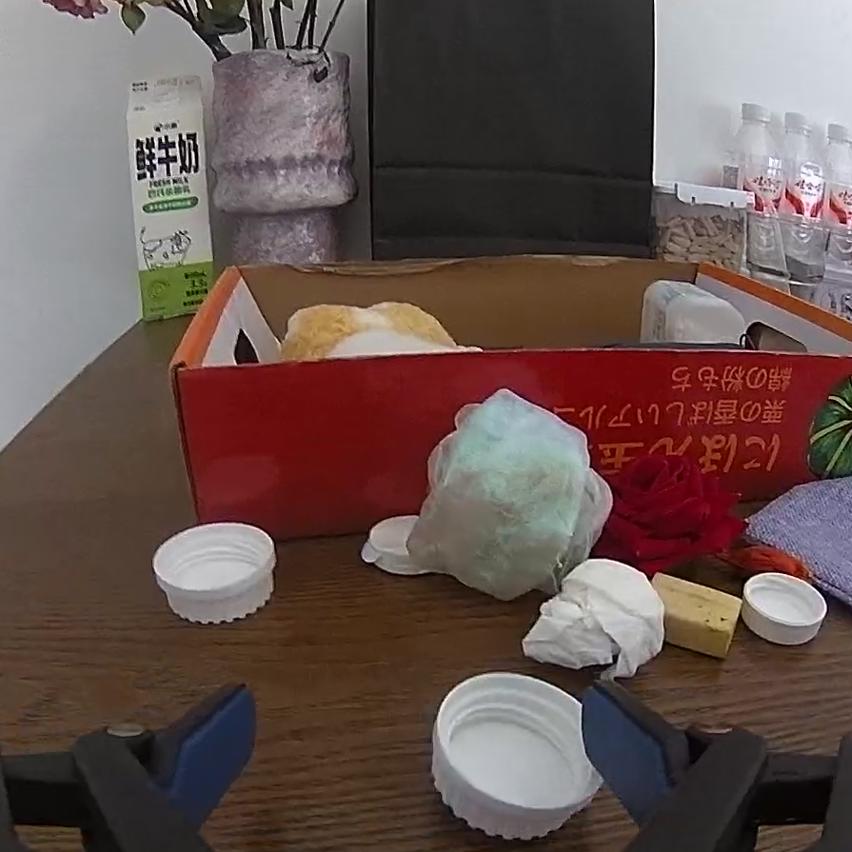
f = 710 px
(1) Which would the camera see as farther away: the milk carton at (169, 197) or the red cardboard box at (331, 435)?
a. the red cardboard box
b. the milk carton
Solution: b
(2) Which one's nearer, the crumpled tissue at (603, 616) or the plush toy at (369, 330)?
a. the crumpled tissue
b. the plush toy
Solution: a
(3) Please report the distance between the lens and the black paper bag at (512, 111).
a. 54.9 cm
b. 113.4 cm
c. 483.7 cm
d. 234.2 cm
Solution: a
(4) Q: distance between the crumpled tissue at (603, 616) and the plush toy at (369, 330)?
a. 10.0 cm
b. 5.1 cm
c. 19.5 cm
Solution: c
(5) Hey, how wide's the crumpled tissue at (603, 616)?
a. 3.7 cm
b. 7.2 cm
Solution: a
